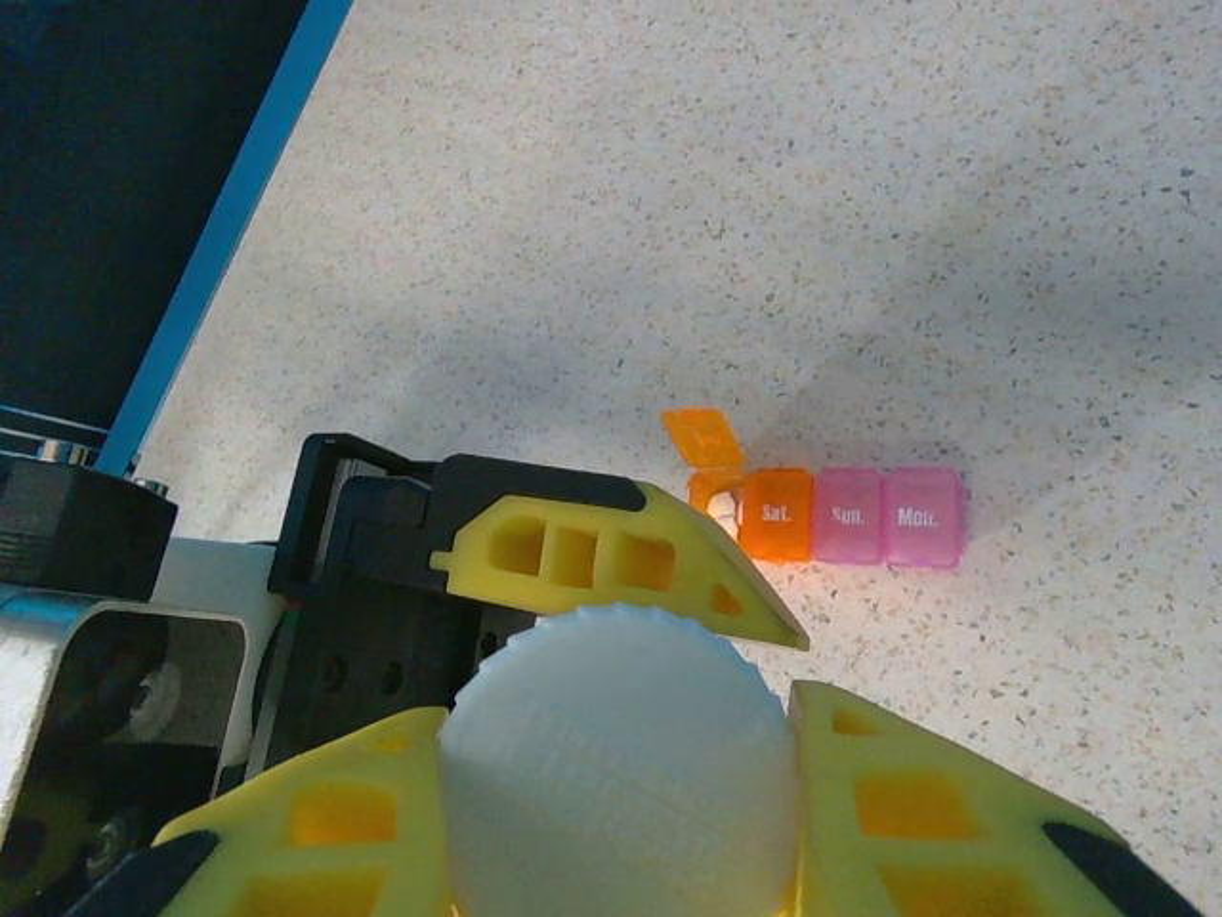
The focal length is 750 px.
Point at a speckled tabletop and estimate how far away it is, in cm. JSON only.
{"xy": [764, 191], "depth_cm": 38.4}
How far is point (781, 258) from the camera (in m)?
0.370
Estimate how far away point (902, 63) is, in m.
0.362
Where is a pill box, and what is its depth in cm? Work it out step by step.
Location: (825, 516)
Opposite edges: (694, 473), (964, 541)
Size in the image = √((964 - 694)² + (541 - 473)²) = 278 px
Real size ≈ 11.7 cm
Depth = focal length × real size / size in the image = 750 × 11.7 / 278 = 31.6 cm
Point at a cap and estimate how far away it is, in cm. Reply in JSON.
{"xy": [615, 765], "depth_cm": 7.4}
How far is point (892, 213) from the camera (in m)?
0.348
